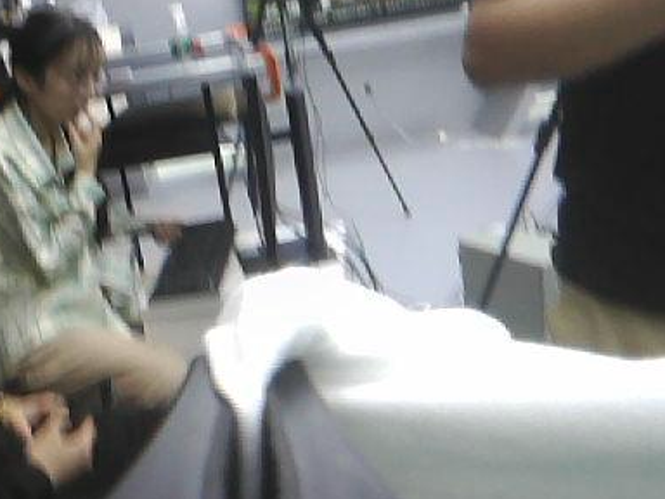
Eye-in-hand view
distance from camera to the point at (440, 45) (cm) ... 397.3
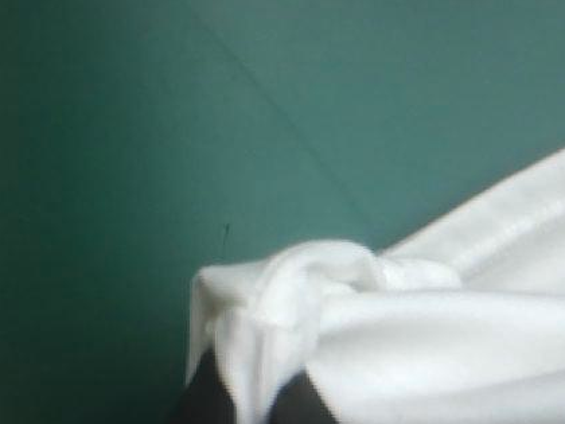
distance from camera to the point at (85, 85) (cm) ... 19.5
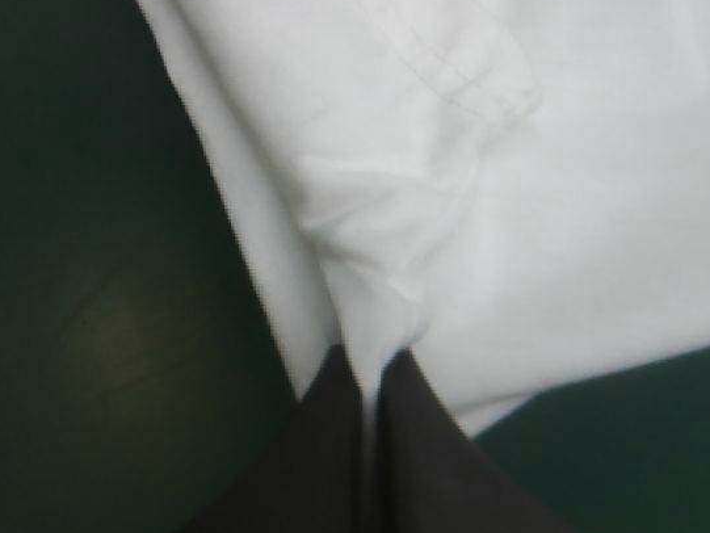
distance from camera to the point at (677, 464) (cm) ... 19.1
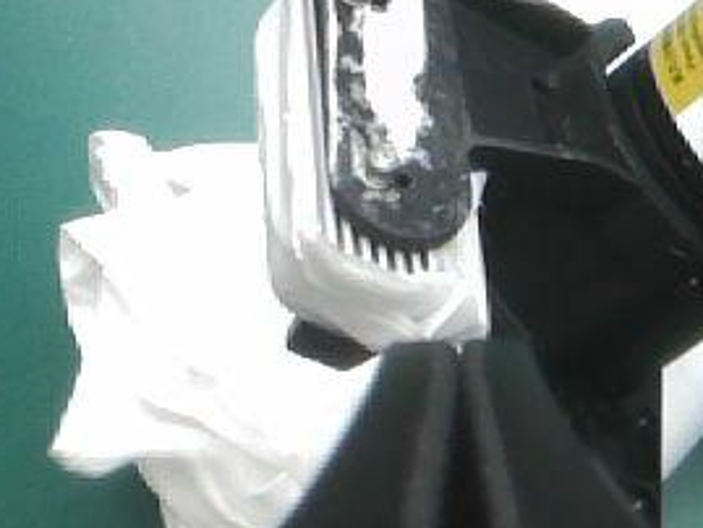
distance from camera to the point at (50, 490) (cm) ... 45.8
